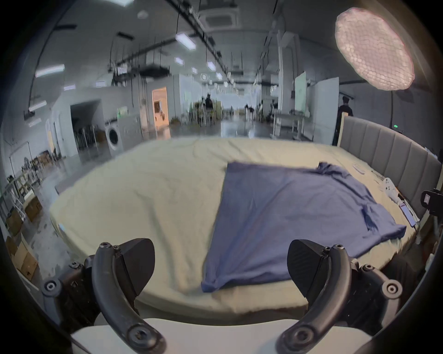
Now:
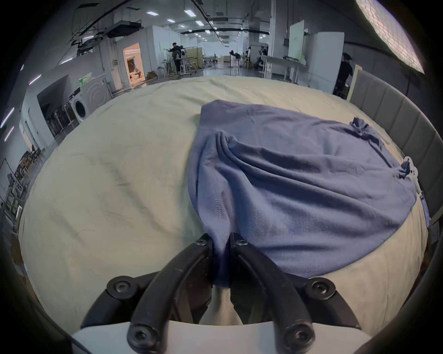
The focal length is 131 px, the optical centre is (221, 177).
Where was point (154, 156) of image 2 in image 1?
[209, 181]
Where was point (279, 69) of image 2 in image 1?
[287, 122]
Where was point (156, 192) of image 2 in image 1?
[213, 191]
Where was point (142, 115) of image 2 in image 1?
[194, 162]
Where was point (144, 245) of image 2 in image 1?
[210, 203]
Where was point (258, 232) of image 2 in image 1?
[247, 201]
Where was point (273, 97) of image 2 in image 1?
[267, 156]
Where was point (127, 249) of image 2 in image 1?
[203, 205]
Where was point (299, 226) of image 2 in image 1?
[261, 202]
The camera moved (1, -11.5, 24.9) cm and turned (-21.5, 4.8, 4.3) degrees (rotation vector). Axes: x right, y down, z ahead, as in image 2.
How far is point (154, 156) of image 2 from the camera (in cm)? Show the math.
In image 1: (209, 181)
Lens distortion: too large to triangulate
Depth by eye ≈ 16.1 cm
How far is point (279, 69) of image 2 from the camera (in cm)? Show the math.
In image 1: (287, 122)
Lens distortion: too large to triangulate
Depth by eye ≈ 374.5 cm
